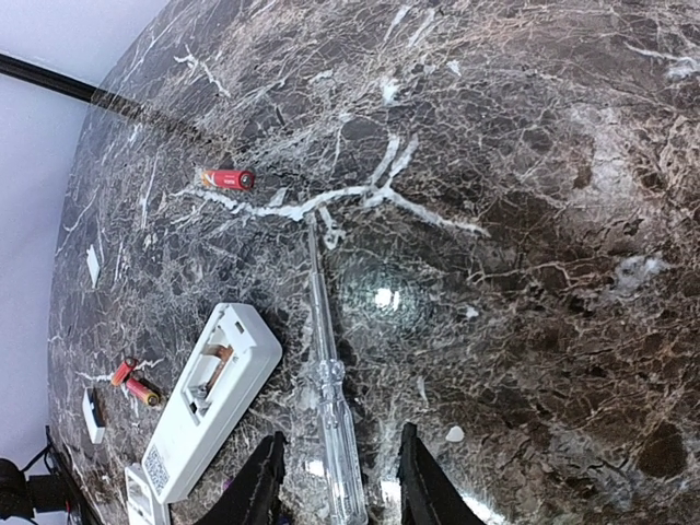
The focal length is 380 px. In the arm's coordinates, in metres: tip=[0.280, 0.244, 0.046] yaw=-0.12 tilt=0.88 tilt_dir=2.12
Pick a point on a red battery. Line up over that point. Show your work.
Red battery: pixel (144, 394)
Where the gripper would land: (405, 426)
Offset right in the picture ~ -0.200 m
Offset up in the picture ~ -0.013 m, after correcting for the viewing angle (in raw pixels, the point is above the landing spot)
Picture right, in the arm's axes = (cos(yaw), sin(yaw)) = (cos(-0.12), sin(-0.12)) = (0.993, -0.120)
Picture up, in the arm's axes = (-sin(yaw), cos(yaw)) = (0.120, 0.993)
Move = offset right * picture right + offset up * picture up = -0.200 * (0.993, -0.120) + (-0.013) * (0.120, 0.993) = (-0.200, 0.011) m
Target = tip + move = (0.280, 0.244) + (-0.200, 0.011) = (0.080, 0.255) m
Length of the move = sqrt((-0.200)**2 + 0.011**2) = 0.200 m
Lined up to begin with (within 0.02 m)? 0.200 >= 0.02, so no
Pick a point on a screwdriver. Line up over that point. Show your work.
Screwdriver: pixel (341, 462)
Where the gripper would land: (405, 426)
Offset right in the picture ~ -0.022 m
Offset up in the picture ~ -0.015 m
Picture right, in the arm's axes = (cos(yaw), sin(yaw)) = (cos(-0.12), sin(-0.12)) = (0.993, -0.120)
Picture up, in the arm's axes = (-sin(yaw), cos(yaw)) = (0.120, 0.993)
Move = offset right * picture right + offset up * picture up = -0.022 * (0.993, -0.120) + (-0.015) * (0.120, 0.993) = (-0.024, -0.012) m
Target = tip + move = (0.280, 0.244) + (-0.024, -0.012) = (0.256, 0.232) m
Length of the move = sqrt((-0.024)**2 + (-0.012)**2) = 0.027 m
Lined up to begin with (within 0.02 m)? 0.027 >= 0.02, so no
